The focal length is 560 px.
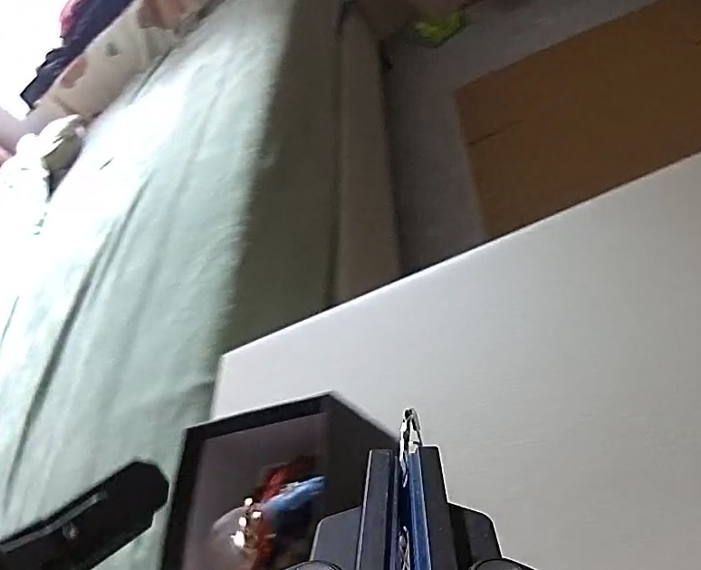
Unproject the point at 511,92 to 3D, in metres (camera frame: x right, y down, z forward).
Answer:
(0.351, -0.435, 1.164)

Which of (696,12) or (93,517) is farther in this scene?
(696,12)

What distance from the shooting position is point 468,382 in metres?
0.272

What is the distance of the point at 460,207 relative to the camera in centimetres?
104.5

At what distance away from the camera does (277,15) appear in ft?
3.270

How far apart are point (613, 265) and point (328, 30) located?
1.037 metres

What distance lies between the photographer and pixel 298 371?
35.6 cm

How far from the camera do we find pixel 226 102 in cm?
82.5

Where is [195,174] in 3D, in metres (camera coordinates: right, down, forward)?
(-0.206, -0.147, 0.713)

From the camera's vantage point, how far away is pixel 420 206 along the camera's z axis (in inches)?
43.96

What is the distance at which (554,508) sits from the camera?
0.684ft

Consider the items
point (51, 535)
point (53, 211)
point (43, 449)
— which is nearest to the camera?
point (51, 535)

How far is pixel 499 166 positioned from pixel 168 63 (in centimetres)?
95.1

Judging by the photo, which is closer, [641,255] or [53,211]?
[641,255]

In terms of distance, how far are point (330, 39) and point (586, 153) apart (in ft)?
1.868

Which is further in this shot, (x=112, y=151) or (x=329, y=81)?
(x=112, y=151)

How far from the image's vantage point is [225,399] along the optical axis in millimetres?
385

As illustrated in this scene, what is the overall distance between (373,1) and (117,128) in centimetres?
79.0

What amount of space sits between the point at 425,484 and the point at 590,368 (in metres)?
0.165

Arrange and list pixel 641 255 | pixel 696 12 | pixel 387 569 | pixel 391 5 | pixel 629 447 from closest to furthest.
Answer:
pixel 387 569 < pixel 629 447 < pixel 641 255 < pixel 696 12 < pixel 391 5

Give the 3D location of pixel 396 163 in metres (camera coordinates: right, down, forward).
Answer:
(0.102, -0.278, 1.257)

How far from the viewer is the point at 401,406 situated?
0.290 m

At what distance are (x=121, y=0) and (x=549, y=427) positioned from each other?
1.864 m
